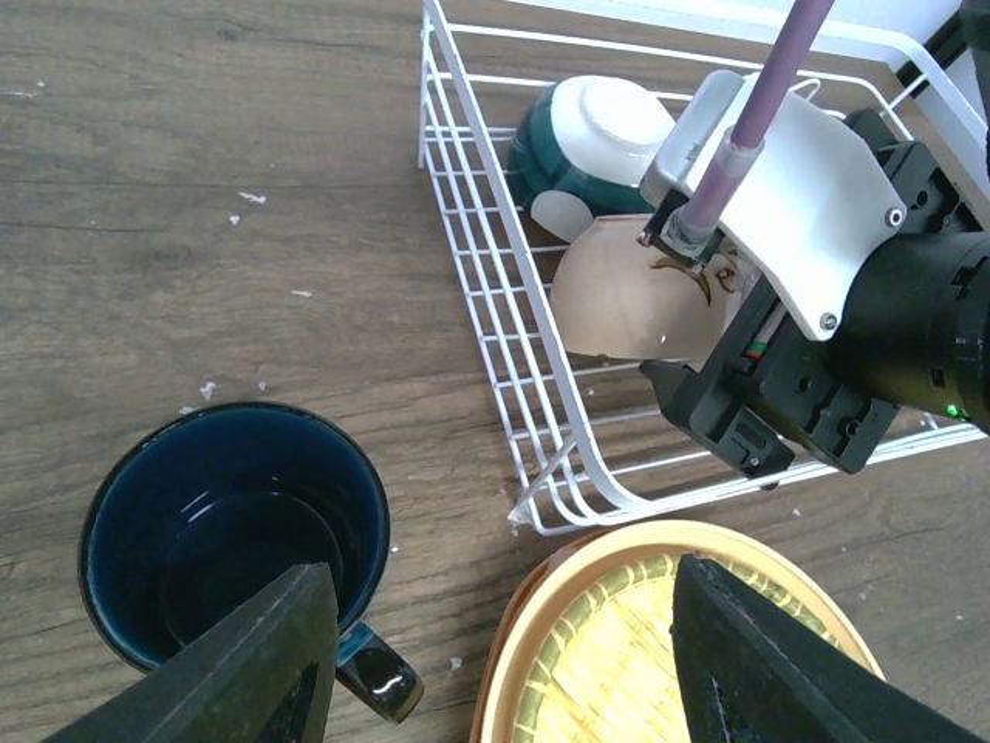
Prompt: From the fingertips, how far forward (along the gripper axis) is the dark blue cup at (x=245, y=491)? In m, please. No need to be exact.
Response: Estimated 0.14 meters.

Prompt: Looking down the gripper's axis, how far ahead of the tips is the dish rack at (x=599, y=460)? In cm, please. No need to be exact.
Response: Something like 10 centimeters.

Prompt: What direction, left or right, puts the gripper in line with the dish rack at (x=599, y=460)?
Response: The dish rack at (x=599, y=460)? right.

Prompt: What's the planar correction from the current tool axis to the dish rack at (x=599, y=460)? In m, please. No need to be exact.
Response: You'd move 0.03 meters right and 0.04 meters down.

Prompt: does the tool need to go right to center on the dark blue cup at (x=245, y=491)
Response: No.

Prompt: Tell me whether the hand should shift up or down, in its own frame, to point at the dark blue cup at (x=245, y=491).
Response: It's down.

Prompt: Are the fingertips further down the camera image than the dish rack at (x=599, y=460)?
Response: Yes.

